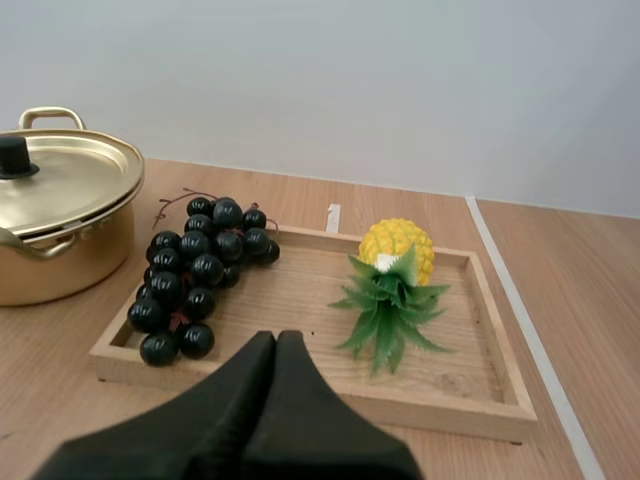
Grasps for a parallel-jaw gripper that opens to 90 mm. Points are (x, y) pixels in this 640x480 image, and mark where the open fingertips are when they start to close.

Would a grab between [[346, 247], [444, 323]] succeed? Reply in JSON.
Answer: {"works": false, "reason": "slips"}

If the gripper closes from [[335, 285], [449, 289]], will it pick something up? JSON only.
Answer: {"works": true}

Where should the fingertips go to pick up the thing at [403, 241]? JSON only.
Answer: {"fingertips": [[327, 282], [452, 281]]}

